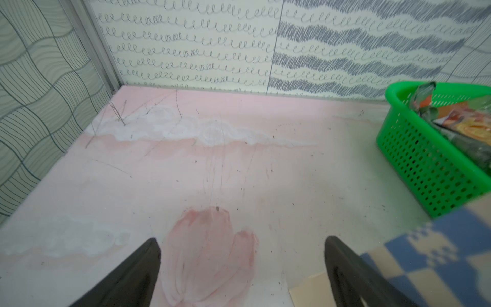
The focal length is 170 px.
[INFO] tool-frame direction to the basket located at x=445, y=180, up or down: down
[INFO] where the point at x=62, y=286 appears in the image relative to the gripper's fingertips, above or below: below
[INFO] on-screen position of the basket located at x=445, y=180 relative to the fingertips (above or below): above
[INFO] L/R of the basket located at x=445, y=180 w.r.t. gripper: right
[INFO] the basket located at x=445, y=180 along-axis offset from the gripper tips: 11.2 centimeters
